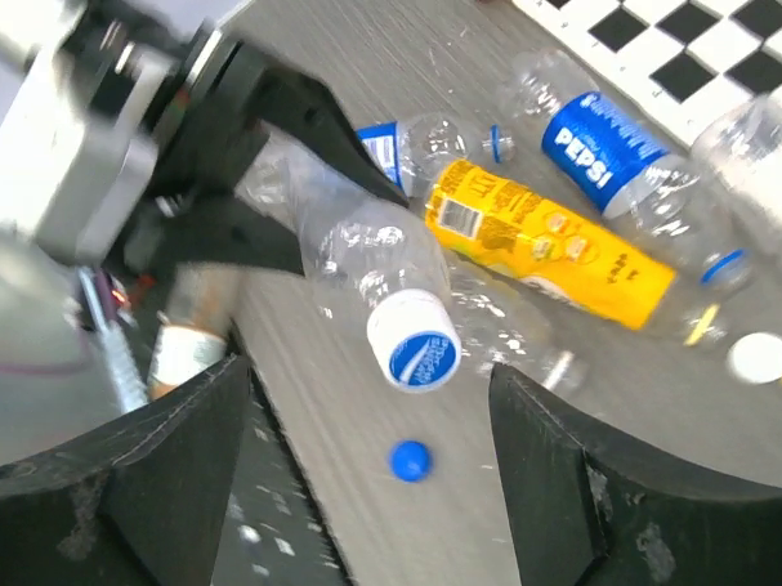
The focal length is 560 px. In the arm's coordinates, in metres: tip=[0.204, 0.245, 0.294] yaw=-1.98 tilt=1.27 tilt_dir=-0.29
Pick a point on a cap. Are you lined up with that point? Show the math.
Cap: pixel (412, 338)
Going straight down, the gripper lands at: (517, 466)
Gap right in the picture ≈ 0.000 m
Gap up in the picture ≈ 0.023 m
Picture right, in the arm's axes = (cos(yaw), sin(yaw)) = (cos(-1.98), sin(-1.98)) = (-0.398, -0.917)
Picture up, in the arm's axes = (-sin(yaw), cos(yaw)) = (0.917, -0.398)
Move = gap right × picture right + gap up × picture up = 0.000 × (-0.398, -0.917) + 0.023 × (0.917, -0.398) = (0.021, -0.009) m
Target = tip + move = (0.204, 0.245) + (0.021, -0.009) = (0.225, 0.236) m
Length of the move = √(0.021² + (-0.009)²) = 0.023 m
Lined up (within 0.02 m)? 0.023 ≥ 0.02, so no
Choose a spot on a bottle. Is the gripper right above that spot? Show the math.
Bottle: pixel (637, 179)
Going straight down, the gripper lands at: (517, 466)
Gap right in the picture ≈ 0.103 m
Gap up in the picture ≈ 0.178 m
Picture right, in the arm's axes = (cos(yaw), sin(yaw)) = (cos(-1.98), sin(-1.98)) = (-0.398, -0.917)
Picture up, in the arm's axes = (-sin(yaw), cos(yaw)) = (0.917, -0.398)
Move = gap right × picture right + gap up × picture up = 0.103 × (-0.398, -0.917) + 0.178 × (0.917, -0.398) = (0.122, -0.165) m
Target = tip + move = (0.204, 0.245) + (0.122, -0.165) = (0.326, 0.080) m
Length of the move = √(0.122² + (-0.165)²) = 0.205 m
Lined up (within 0.02 m)? 0.205 ≥ 0.02, so no
